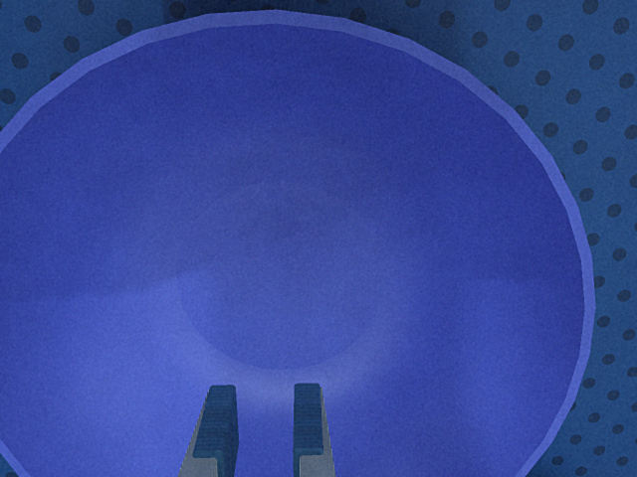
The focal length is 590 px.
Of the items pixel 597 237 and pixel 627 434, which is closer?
pixel 597 237

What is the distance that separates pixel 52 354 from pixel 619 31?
21.0 cm

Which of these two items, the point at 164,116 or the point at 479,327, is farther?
the point at 479,327

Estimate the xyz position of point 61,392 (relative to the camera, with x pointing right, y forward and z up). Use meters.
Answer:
(-0.085, 0.194, -0.051)

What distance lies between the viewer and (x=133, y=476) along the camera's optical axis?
20.4 centimetres

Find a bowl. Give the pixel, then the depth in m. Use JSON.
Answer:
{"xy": [284, 256], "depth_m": 0.207}

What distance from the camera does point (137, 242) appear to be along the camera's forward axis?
201 millimetres

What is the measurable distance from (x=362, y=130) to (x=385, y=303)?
67mm

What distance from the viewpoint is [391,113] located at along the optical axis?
0.172 meters

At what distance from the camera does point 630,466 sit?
250 mm

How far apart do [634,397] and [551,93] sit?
0.430 ft

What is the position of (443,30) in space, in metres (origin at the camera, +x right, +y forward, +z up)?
(0.039, 0.185, 0.066)

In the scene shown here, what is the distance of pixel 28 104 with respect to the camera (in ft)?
0.460

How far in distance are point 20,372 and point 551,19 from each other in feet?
0.656

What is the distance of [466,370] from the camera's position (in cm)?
20.6

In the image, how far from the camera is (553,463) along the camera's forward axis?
248 mm

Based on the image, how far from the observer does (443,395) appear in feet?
0.690

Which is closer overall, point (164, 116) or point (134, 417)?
point (164, 116)
